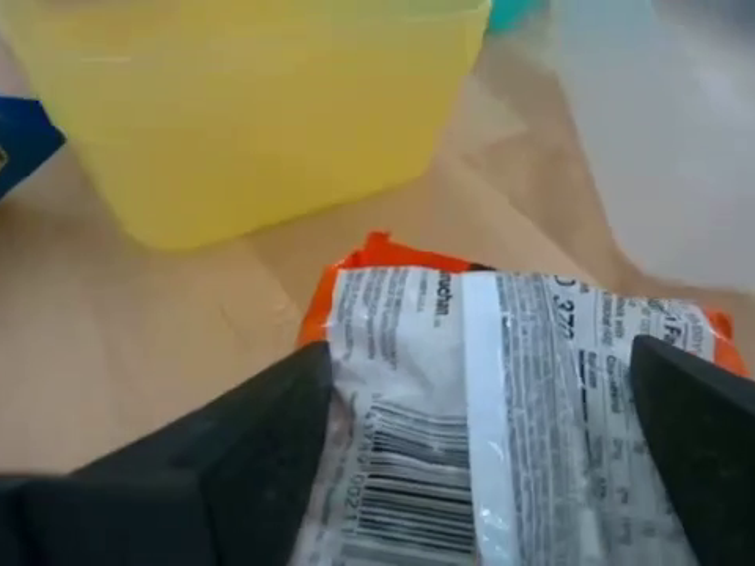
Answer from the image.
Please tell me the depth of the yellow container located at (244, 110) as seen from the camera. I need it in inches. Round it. 6
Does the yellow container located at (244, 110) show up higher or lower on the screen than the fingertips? higher
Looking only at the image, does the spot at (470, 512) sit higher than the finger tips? no
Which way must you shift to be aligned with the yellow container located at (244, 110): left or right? left
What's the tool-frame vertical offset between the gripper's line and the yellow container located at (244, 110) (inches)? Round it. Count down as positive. -2
